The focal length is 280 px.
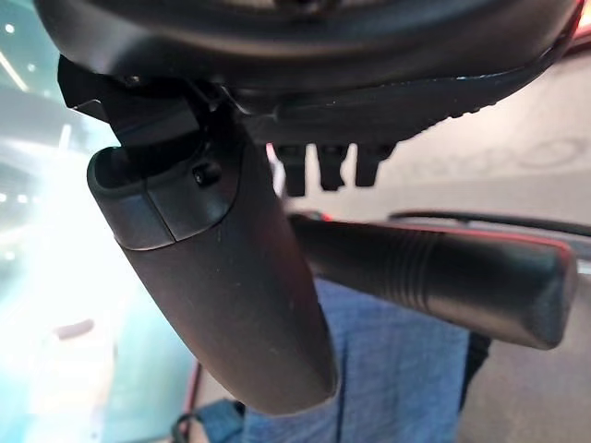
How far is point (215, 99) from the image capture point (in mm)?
59

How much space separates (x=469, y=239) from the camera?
0.356ft

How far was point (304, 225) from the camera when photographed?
0.162 meters

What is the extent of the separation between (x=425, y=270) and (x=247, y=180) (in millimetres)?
82

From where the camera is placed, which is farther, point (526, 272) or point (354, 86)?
point (526, 272)

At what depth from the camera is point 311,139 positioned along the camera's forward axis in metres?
0.082

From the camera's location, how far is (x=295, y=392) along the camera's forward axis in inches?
3.38

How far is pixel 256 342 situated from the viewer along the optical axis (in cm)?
7.6

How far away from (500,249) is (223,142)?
10.1 centimetres

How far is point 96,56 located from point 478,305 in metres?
0.122

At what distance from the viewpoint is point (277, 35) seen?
4.3 cm

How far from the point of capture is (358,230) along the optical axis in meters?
0.146

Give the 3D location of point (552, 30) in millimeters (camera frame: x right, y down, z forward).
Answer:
(46, -36, 48)

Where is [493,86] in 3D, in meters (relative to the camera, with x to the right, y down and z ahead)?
(0.041, -0.030, 0.057)

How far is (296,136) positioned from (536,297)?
0.088 metres

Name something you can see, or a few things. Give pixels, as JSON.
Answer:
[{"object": "grip", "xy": [434, 273]}]

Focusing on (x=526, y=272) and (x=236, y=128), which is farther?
(x=526, y=272)

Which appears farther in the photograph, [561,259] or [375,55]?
[561,259]
